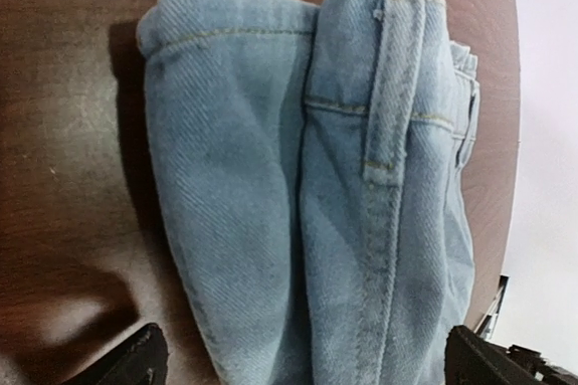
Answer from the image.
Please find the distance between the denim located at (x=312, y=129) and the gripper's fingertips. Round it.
About 7 cm

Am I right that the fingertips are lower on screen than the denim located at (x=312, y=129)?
Yes

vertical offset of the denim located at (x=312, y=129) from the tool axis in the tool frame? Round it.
Up by 6 cm

